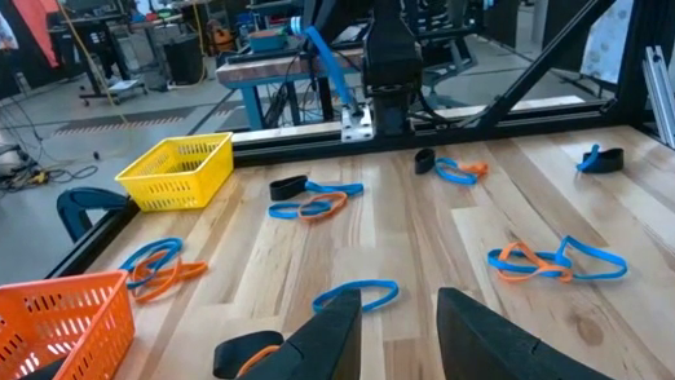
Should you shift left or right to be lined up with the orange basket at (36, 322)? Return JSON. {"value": "left"}
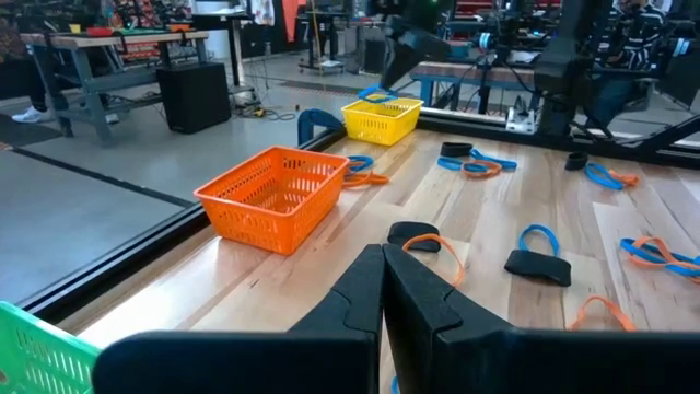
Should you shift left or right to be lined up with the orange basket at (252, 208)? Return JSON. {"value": "left"}
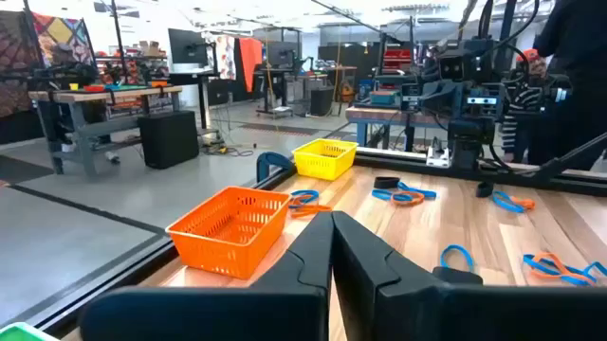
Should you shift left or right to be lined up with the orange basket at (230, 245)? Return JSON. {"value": "left"}
